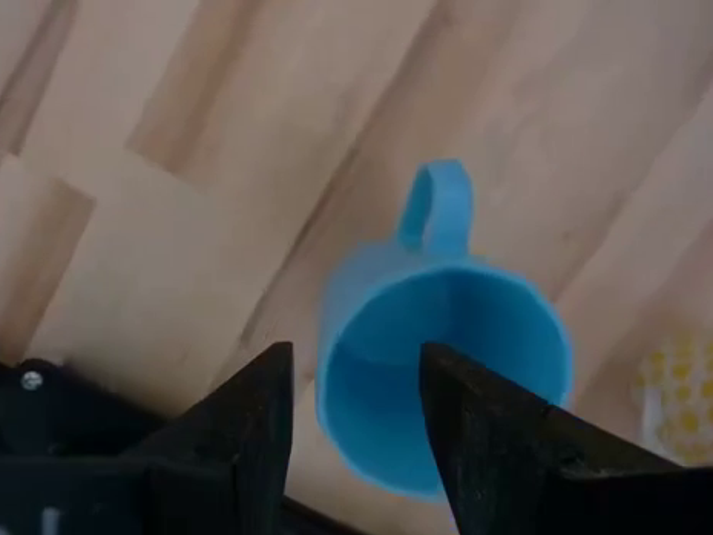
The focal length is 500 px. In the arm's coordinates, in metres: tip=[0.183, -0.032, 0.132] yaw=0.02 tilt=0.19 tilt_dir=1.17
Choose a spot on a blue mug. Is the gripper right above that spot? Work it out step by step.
Blue mug: pixel (414, 293)
Spot straight below the gripper: (334, 307)
Offset right in the image ≈ 0.049 m
Offset up in the image ≈ -0.011 m, after correcting for the viewing angle (in raw pixels, the point is above the landing spot)
Image right, in the arm's axes = (cos(yaw), sin(yaw)) = (cos(0.02), sin(0.02)) = (1.000, 0.020)
Image up, in the arm's axes = (-sin(yaw), cos(yaw)) = (-0.020, 1.000)
Move = offset right × image right + offset up × image up = 0.049 × (1.000, 0.020) + (-0.011) × (-0.020, 1.000) = (0.049, -0.010) m
Target = tip + move = (0.183, -0.032) + (0.049, -0.010) = (0.232, -0.042) m
Distance to move = √(0.049² + (-0.010)²) = 0.050 m
Lined up (within 0.02 m)? 0.050 ≥ 0.02, so no
